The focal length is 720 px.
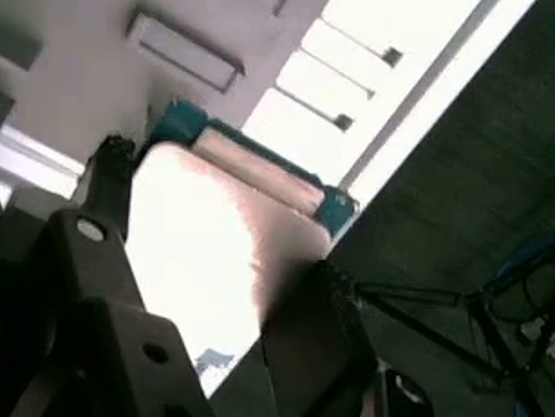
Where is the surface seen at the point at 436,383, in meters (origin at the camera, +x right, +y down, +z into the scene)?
(0.338, 0.377, 1.575)

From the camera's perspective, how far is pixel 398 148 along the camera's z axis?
1.321 feet

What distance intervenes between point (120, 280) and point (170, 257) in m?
0.047

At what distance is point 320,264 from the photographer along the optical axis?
0.151 metres

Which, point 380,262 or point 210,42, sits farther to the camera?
point 380,262

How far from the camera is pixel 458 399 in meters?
1.608

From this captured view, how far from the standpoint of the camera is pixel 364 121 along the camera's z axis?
0.394 m

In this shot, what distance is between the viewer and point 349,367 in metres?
0.127

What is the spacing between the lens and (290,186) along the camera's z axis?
14.4 centimetres

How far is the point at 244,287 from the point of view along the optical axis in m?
0.151

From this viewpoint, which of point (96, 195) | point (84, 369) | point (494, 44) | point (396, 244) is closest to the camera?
point (84, 369)

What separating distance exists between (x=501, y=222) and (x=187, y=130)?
1.346m

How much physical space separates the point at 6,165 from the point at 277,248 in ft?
0.916

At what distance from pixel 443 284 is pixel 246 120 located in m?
1.151

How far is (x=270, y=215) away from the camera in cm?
14.4

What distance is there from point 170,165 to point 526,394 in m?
1.098

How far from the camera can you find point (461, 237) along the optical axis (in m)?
1.417

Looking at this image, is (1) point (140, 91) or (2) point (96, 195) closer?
(2) point (96, 195)

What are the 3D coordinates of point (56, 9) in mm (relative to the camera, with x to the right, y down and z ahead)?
(-105, -95, 341)

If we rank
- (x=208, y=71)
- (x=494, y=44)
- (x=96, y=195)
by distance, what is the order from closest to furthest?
(x=96, y=195) < (x=208, y=71) < (x=494, y=44)

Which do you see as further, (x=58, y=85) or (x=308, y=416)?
(x=58, y=85)

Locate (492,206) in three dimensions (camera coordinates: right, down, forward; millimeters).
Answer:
(387, 1, 1392)
